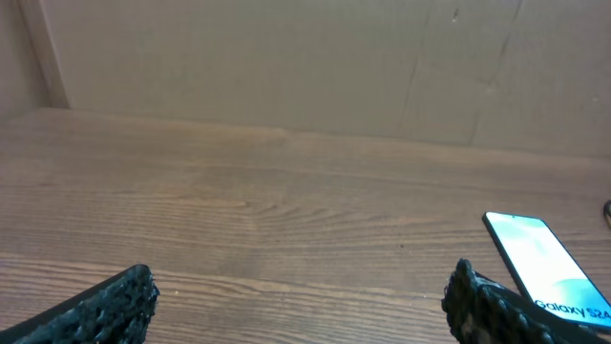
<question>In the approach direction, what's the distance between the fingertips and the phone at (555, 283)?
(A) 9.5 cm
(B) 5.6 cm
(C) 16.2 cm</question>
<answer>C</answer>
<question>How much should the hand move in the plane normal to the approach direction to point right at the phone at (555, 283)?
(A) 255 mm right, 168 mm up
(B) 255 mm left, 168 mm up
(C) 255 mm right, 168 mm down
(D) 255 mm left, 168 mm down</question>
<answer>C</answer>
